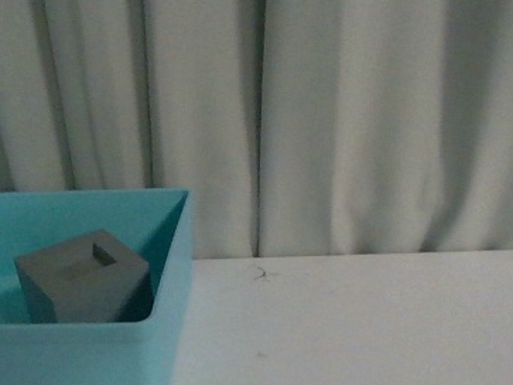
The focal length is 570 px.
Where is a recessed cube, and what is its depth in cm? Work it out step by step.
Pixel: (88, 279)
Edge pixels: (20, 280), (148, 274)
Apparent size = sqrt((148 - 20)**2 + (280 - 274)**2) = 128 px
Real size ~ 11.6 cm
Depth = focal length * real size / apparent size = 570 * 11.6 / 128 = 51.7 cm
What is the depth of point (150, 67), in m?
0.542
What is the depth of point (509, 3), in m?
0.525
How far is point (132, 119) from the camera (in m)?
0.575
